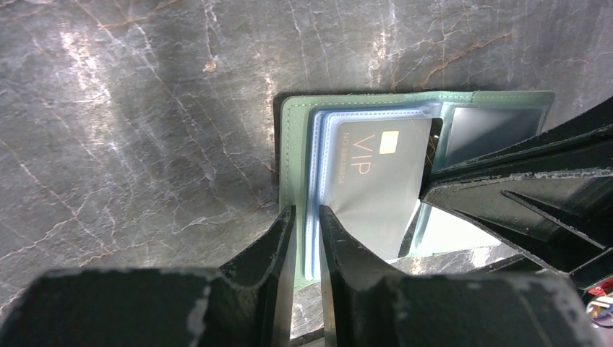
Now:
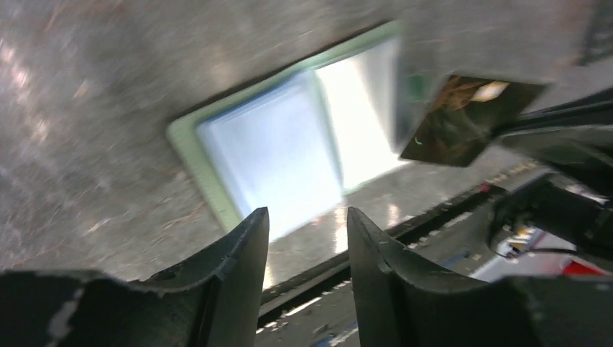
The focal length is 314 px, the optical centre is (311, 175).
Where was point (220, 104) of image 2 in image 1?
[347, 102]
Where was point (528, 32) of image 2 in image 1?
out of view
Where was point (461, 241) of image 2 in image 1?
hidden
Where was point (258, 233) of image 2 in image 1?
on the gripper
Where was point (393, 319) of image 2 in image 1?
on the gripper
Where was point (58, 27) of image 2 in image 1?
out of view
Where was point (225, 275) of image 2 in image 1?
on the gripper
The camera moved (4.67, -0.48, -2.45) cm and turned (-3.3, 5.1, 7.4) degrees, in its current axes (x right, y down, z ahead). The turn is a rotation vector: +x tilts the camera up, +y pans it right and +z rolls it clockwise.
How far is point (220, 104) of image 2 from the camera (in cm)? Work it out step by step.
Match in image 1: (347, 102)
Lens distortion: small
Without the rotation = (347, 102) rotated by (3.3, -5.1, -7.4) degrees = (308, 81)
Parallax in x = 308 - 220 = 88 px
Pixels from centre = 308 - 311 = -3 px
Depth = (focal length · move right - pixels from centre · move ahead) / parallax = (314 · 4.67 - (-3) · (-2.45)) / 88 = (1466.38 - 7.35) / 88 = 1459.03 / 88 = 16.6 cm
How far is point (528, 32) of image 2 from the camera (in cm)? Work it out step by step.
Match in image 1: out of view, so can't triangulate
Estimated depth ≈ 29.2 cm
